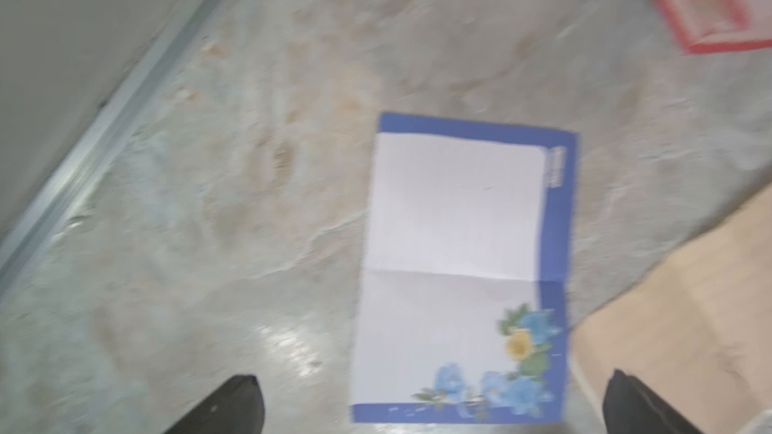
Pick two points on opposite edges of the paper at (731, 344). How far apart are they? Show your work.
Real size ~ 11.8 cm
Opposite edges: (678, 250), (769, 412)
Size in the image = sqrt((769 - 678)**2 + (412 - 250)**2) = 186 px
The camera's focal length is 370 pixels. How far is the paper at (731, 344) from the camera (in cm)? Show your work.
Distance from the camera = focal length * real size / size in the image = 370 * 11.8 / 186 = 23.5 cm
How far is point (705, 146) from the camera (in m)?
0.23
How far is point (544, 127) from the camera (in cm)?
22.4
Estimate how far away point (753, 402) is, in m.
0.24
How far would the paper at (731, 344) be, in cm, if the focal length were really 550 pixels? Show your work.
Distance from the camera = focal length * real size / size in the image = 550 * 11.8 / 186 = 34.9 cm
